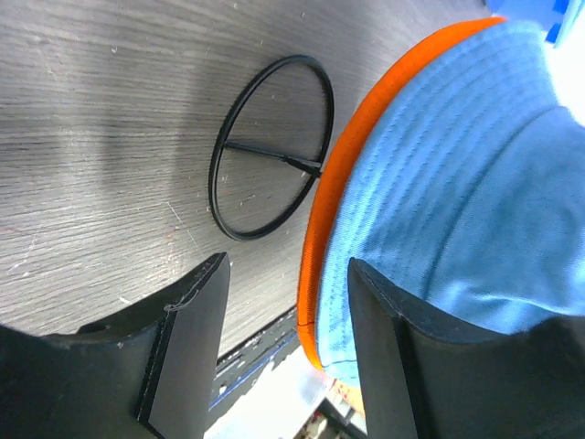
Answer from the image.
Q1. For moving the blue hat at (462,205) to the orange brim at (433,46), state the direction in the image: up or down.
A1. up

Q2. Is the robot hand farther left than the orange brim at (433,46)? Yes or no?
A2. yes

Q3. What sideways direction in this view does the blue hat at (462,205) need to be moved for it to be in line with the gripper?
A3. left

Q4. Will moving the gripper forward by 0.04 m overshoot the blue hat at (462,205) at the fingertips? Yes or no?
A4. yes

Q5. would the gripper's fingertips end up beyond the orange brim at (433,46) after going 0.2 m forward? Yes or no?
A5. yes

